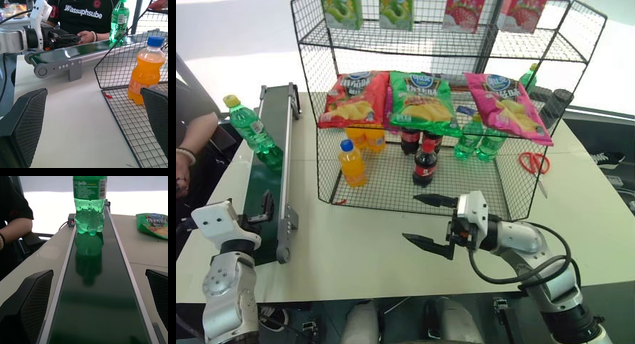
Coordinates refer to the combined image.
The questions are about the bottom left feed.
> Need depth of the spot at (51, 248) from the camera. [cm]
38.8 cm
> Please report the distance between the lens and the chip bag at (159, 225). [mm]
454 mm
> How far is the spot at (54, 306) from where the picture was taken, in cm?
13.5 cm
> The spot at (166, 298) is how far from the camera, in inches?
3.0 in
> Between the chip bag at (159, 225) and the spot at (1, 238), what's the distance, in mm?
545 mm
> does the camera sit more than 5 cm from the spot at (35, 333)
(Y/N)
Y
